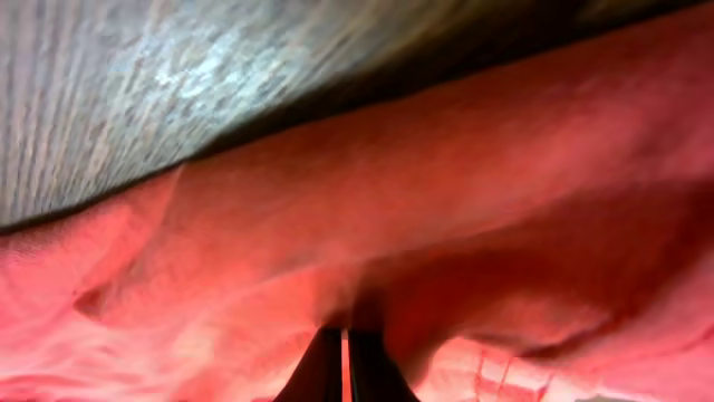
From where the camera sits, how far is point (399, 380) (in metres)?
0.061

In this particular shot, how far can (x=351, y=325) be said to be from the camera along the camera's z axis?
0.298ft

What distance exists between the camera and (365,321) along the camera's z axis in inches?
3.55

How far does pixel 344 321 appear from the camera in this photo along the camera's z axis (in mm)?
91

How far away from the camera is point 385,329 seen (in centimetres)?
9.3

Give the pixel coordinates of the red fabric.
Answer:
(447, 223)

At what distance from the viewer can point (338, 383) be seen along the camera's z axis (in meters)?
0.063
